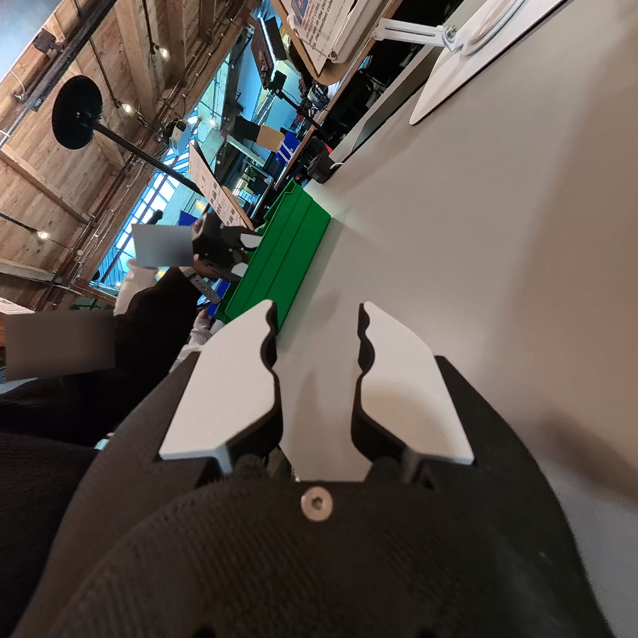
How far is the green bin near column 290, row 255 away from the grey table near column 483, row 293, in centimetres? Return JSON. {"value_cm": 37.7}
How far apart are the spot at pixel column 257, row 278 and the spot at pixel column 582, row 475 in real space, point to point, in centimetres? Return JSON. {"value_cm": 43.9}
i need the depth for the green bin near column 290, row 255
Use centimetres. Return JSON. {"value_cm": 49.6}
farther from camera: the spot at pixel column 511, row 129 than the grey table near column 483, row 293? Return JSON. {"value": true}
